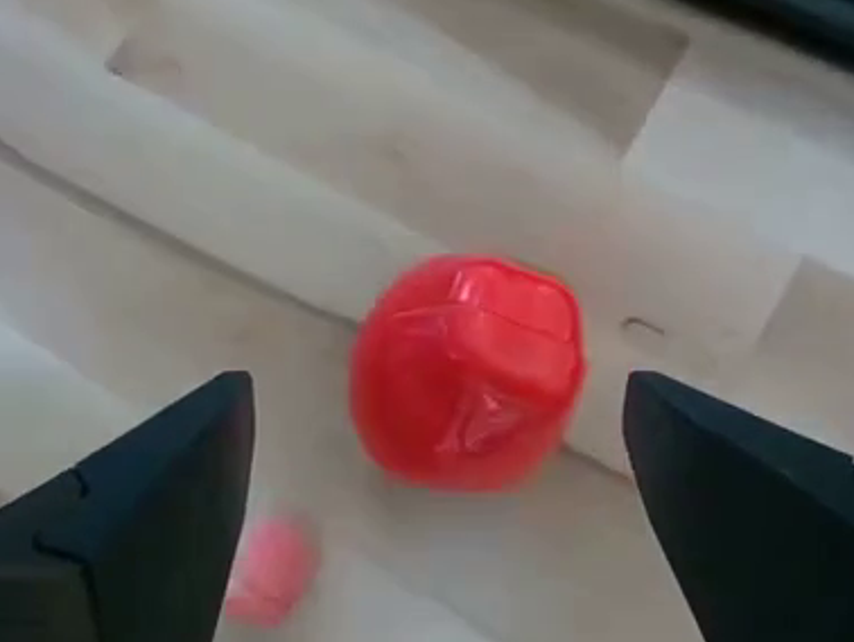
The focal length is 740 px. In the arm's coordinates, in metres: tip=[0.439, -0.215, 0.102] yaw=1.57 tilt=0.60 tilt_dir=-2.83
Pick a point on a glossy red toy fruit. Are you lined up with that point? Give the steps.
Glossy red toy fruit: pixel (466, 371)
Spot straight below the gripper: (489, 412)
Error right in the picture ≈ -0.005 m
Error up in the picture ≈ 0.009 m
Picture right, in the arm's axes = (cos(yaw), sin(yaw)) = (cos(1.57), sin(1.57)) = (0.001, 1.000)
Picture up, in the arm's axes = (-sin(yaw), cos(yaw)) = (-1.000, 0.001)
Move = error right × picture right + error up × picture up = -0.005 × (0.001, 1.000) + 0.009 × (-1.000, 0.001) = (-0.009, -0.005) m
Goal = tip + move = (0.439, -0.215) + (-0.009, -0.005) = (0.430, -0.220) m
Distance to move = √((-0.009)² + (-0.005)²) = 0.010 m
Lined up (within 0.02 m)? 0.010 < 0.02, so yes
